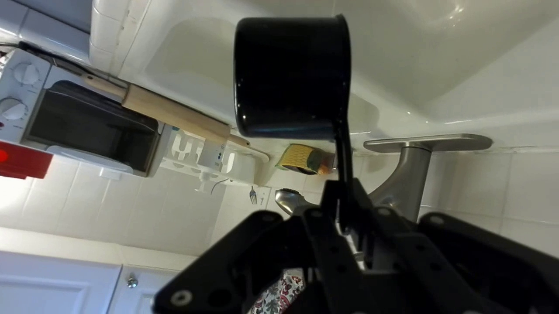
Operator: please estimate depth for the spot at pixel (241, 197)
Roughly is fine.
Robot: Somewhere near 1.25 meters.
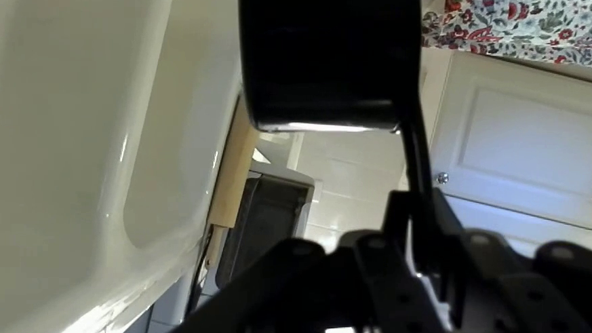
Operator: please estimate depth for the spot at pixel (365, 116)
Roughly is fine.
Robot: Somewhere near 0.15 meters.
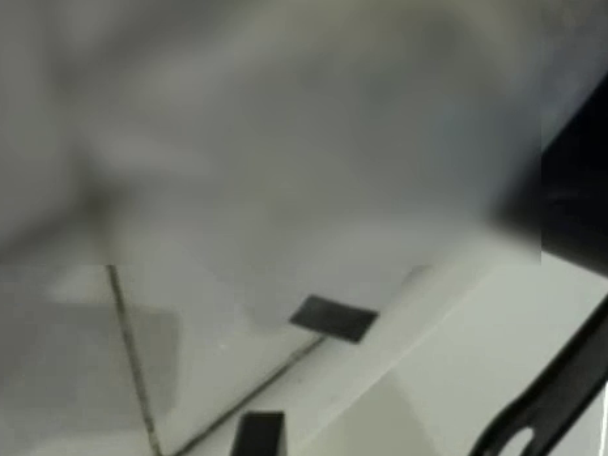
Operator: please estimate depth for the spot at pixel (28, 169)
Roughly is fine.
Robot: Somewhere near 0.14 meters.
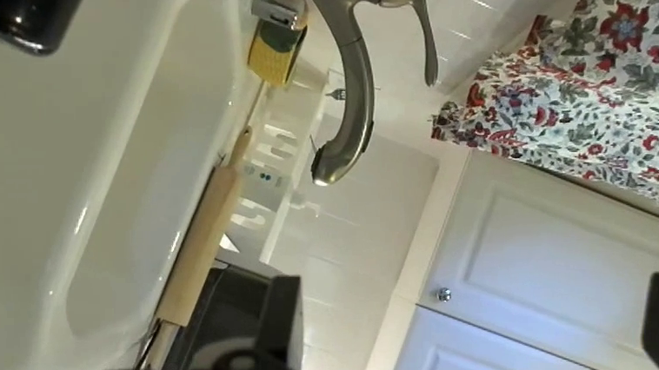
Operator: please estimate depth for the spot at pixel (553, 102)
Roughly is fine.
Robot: Somewhere near 0.86 meters.
